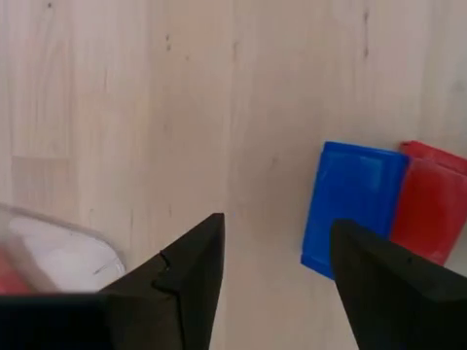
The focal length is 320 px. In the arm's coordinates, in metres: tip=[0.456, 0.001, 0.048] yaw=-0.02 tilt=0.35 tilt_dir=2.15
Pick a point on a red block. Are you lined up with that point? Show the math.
Red block: pixel (444, 181)
Where the gripper would land: (292, 201)
Offset right in the picture: about 0.065 m
Offset up in the picture: about 0.013 m
Picture right, in the arm's axes = (cos(yaw), sin(yaw)) = (cos(-0.02), sin(-0.02)) = (1.000, -0.020)
Picture up, in the arm's axes = (-sin(yaw), cos(yaw)) = (0.020, 1.000)
Move = offset right * picture right + offset up * picture up = 0.065 * (1.000, -0.020) + 0.013 * (0.020, 1.000) = (0.065, 0.012) m
Goal = tip + move = (0.456, 0.001) + (0.065, 0.012) = (0.521, 0.013) m
Distance to move = sqrt(0.065^2 + 0.012^2) = 0.066 m
Lined up (within 0.02 m)? 0.066 >= 0.02, so no
